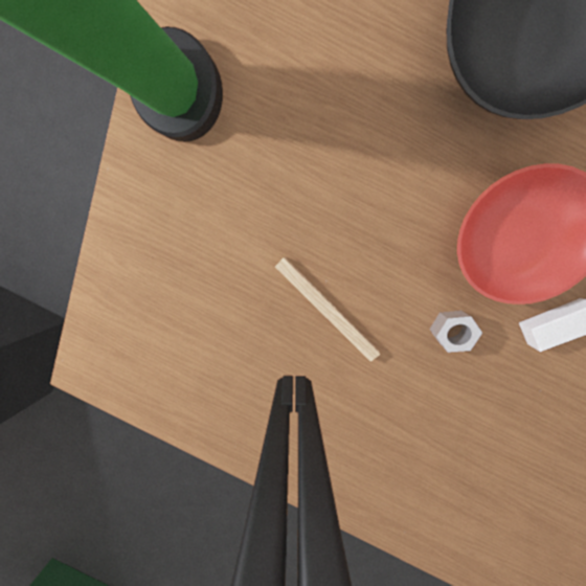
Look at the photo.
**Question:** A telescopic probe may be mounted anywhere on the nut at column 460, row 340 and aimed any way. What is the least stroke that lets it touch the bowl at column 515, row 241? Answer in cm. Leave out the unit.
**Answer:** 2.5

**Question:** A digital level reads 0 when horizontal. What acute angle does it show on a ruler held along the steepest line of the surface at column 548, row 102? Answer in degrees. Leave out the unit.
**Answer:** 49

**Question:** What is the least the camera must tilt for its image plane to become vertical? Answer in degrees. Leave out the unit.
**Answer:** 73

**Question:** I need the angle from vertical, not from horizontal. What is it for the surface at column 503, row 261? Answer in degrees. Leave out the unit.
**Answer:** 90

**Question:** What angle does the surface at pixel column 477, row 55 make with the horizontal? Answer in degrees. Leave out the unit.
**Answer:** 2

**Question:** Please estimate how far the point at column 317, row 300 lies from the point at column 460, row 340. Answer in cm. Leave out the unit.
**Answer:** 16.2

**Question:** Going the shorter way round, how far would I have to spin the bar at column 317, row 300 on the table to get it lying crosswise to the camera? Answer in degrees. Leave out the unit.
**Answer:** 44

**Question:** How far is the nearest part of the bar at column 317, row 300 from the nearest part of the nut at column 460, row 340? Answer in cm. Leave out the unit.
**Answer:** 6.2

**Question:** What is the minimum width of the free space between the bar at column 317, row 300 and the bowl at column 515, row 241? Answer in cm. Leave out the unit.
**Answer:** 11.8

